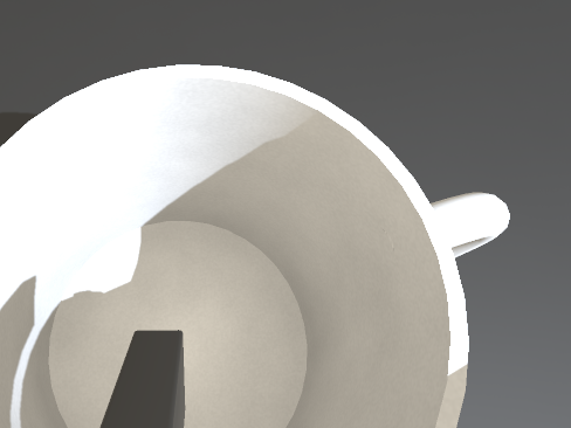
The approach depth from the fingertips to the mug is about 8.7 centimetres.
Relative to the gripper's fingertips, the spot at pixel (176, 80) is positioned 3.7 centimetres left, 4.2 centimetres up and 2.9 centimetres forward.
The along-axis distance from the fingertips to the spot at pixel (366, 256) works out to 3.6 centimetres.
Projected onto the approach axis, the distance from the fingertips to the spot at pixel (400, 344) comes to 1.9 centimetres.
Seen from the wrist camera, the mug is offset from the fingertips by 2.9 centimetres left.
